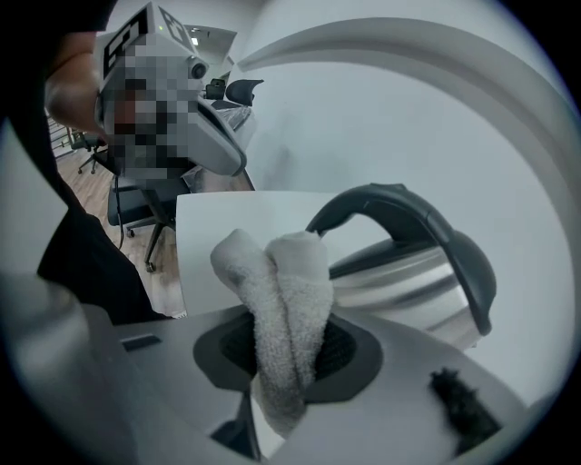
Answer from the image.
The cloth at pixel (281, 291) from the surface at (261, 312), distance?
1.6 cm

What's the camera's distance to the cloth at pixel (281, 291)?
7.1 cm

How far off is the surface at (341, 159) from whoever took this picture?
56.3 cm

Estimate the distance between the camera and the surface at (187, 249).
18.5 cm

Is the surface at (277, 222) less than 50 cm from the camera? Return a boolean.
true

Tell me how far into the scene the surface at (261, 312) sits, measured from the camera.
6.6 cm

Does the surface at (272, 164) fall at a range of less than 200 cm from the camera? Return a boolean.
true

